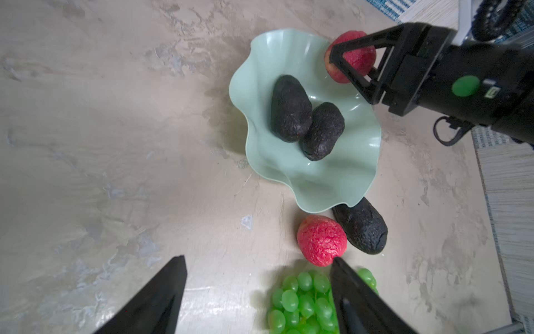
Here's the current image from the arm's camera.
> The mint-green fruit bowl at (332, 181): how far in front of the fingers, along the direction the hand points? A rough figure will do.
Approximately 0.17 meters
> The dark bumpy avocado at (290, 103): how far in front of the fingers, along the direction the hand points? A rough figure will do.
Approximately 0.18 meters
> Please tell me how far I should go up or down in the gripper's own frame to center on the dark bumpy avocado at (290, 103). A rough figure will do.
0.04 meters up
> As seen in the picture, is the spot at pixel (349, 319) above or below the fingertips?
Below
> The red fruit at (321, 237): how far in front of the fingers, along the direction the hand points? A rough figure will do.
Approximately 0.10 meters
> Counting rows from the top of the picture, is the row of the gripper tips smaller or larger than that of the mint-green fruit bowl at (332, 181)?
Larger
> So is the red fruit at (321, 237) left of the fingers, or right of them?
Right
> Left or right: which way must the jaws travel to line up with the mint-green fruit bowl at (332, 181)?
Right
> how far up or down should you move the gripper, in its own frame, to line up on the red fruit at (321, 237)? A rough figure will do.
0.09 meters down
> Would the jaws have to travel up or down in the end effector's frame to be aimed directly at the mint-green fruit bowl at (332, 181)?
Down
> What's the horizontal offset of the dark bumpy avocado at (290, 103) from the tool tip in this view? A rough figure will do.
0.05 meters right
